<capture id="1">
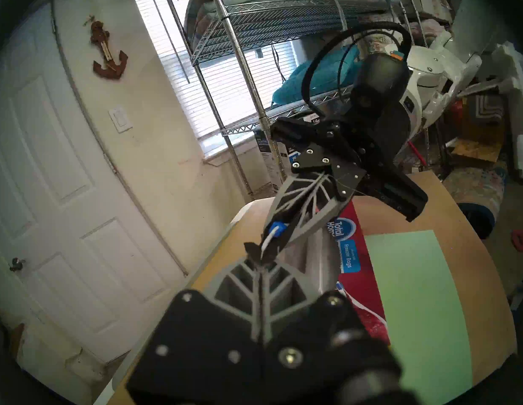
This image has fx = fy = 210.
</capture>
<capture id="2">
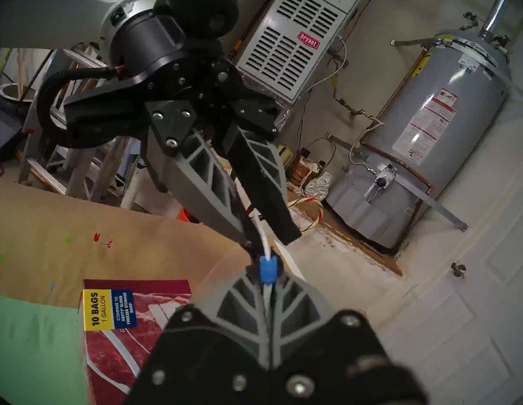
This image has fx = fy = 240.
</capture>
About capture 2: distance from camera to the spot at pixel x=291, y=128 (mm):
1780
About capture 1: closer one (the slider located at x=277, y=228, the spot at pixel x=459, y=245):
slider located at x=277, y=228
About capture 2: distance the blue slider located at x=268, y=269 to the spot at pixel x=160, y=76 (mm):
134
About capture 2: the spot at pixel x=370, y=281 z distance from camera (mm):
1371
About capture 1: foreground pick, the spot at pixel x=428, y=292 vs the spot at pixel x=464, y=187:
spot at pixel x=428, y=292
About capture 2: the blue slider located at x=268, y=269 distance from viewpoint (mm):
109
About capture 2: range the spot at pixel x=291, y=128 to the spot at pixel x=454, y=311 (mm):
1546
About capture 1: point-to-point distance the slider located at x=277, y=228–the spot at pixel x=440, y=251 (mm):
258
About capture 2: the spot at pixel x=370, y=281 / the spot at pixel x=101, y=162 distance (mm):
1705
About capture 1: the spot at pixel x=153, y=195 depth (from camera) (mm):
1007
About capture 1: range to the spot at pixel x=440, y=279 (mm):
213
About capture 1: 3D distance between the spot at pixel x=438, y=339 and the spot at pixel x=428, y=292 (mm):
61
